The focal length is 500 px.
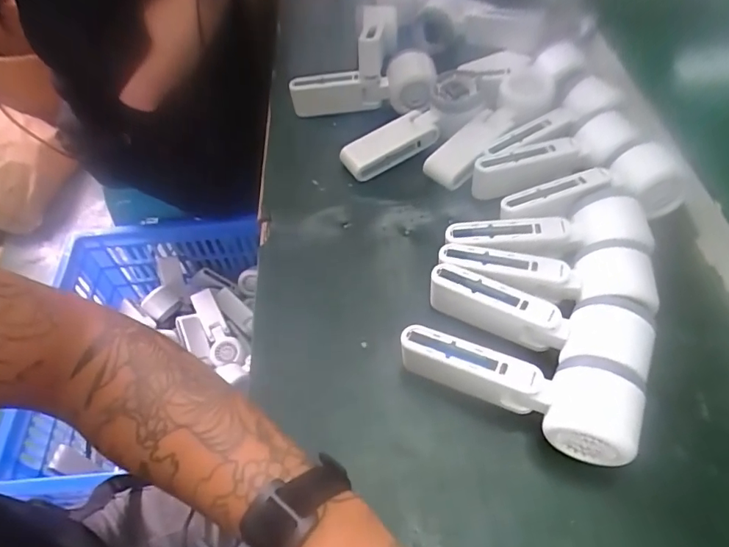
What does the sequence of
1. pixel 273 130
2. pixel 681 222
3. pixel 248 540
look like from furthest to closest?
pixel 273 130 > pixel 681 222 > pixel 248 540

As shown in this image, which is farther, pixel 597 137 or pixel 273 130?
pixel 273 130

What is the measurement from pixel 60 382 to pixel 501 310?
0.298 m

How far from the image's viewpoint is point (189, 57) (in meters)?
0.614

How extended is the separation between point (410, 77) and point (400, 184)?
10.7cm

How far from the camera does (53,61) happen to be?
0.690 metres

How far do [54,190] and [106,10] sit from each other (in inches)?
34.46

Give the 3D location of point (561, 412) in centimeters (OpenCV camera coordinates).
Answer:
(12.9, 9.1, 33.1)

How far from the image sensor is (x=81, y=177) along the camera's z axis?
1248mm

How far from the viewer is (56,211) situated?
4.228 feet

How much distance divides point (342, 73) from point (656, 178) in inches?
12.10

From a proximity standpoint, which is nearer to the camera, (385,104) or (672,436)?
(672,436)

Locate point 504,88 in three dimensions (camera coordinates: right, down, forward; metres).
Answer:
(0.142, -0.188, 0.512)

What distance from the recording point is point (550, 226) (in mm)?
418

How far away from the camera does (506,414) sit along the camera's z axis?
36.7cm

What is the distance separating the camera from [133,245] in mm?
896

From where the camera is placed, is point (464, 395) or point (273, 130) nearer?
point (464, 395)

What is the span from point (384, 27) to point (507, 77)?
5.50 inches

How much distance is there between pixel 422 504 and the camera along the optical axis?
33.5cm

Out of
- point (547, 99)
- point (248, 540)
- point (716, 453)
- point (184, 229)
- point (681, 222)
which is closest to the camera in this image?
point (248, 540)

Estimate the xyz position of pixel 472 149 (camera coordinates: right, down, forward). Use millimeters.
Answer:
(103, -118, 480)

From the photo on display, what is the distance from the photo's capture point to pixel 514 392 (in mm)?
343

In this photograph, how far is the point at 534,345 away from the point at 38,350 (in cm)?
33.8
